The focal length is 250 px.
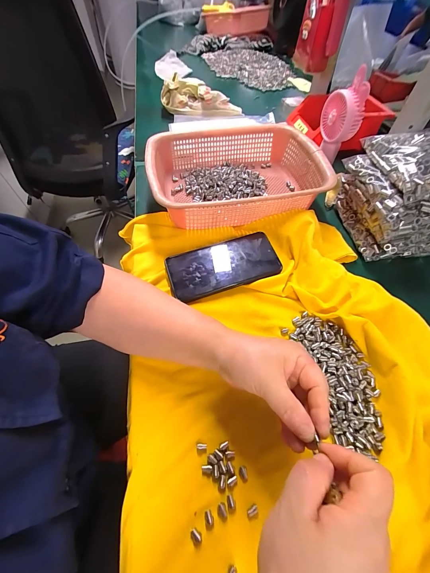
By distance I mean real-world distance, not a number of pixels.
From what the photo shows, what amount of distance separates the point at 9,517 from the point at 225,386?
19.6 centimetres

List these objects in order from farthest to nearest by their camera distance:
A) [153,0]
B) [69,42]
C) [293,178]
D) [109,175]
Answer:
[153,0] > [109,175] > [69,42] > [293,178]

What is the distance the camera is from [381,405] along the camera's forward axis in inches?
10.98

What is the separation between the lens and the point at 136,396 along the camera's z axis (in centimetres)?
27.6

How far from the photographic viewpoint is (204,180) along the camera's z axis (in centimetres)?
45.4

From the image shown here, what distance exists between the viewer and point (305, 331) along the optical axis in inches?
12.68

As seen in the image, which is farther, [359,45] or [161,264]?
[359,45]

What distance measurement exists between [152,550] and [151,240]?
0.354 m

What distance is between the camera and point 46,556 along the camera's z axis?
18.0cm

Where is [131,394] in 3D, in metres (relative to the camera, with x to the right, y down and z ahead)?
(-0.095, 0.122, 0.278)

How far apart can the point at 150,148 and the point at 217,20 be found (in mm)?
1001

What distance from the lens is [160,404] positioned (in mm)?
271

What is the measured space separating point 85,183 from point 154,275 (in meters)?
0.871

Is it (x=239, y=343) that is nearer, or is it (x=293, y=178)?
(x=239, y=343)

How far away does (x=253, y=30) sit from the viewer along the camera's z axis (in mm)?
1037

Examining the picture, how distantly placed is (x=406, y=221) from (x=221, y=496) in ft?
1.245

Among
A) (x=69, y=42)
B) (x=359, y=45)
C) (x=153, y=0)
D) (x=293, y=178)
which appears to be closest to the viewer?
(x=293, y=178)

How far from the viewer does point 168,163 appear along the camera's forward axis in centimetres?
47.9

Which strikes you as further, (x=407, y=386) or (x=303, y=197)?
(x=303, y=197)

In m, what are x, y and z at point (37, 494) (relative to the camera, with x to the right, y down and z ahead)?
(-0.135, 0.159, 0.187)

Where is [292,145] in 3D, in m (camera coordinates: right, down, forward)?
(0.149, -0.270, 0.470)

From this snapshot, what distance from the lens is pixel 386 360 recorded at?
0.281 m

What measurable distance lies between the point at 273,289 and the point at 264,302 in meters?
0.023
